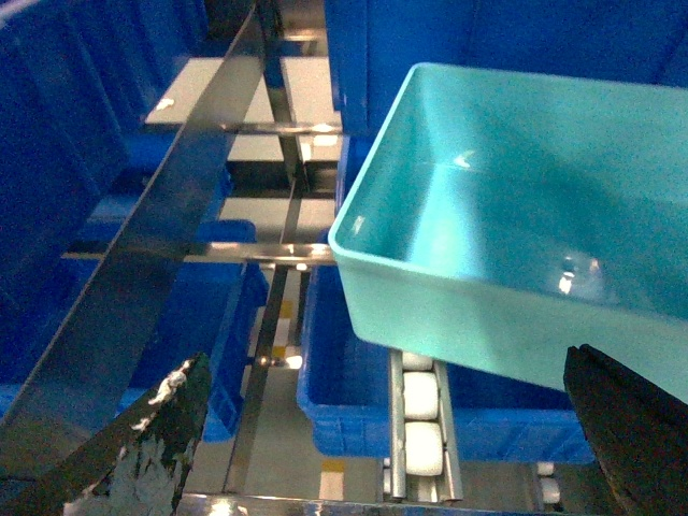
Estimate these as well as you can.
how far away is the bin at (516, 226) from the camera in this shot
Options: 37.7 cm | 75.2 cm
37.7 cm
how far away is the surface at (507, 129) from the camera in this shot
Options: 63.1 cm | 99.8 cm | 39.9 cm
39.9 cm
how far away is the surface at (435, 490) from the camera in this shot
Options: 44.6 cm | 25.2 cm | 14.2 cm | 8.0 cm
25.2 cm
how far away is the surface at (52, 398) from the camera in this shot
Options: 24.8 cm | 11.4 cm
24.8 cm
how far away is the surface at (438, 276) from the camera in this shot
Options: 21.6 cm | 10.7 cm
21.6 cm
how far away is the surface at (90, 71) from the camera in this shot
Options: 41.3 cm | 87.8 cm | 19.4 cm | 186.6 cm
41.3 cm
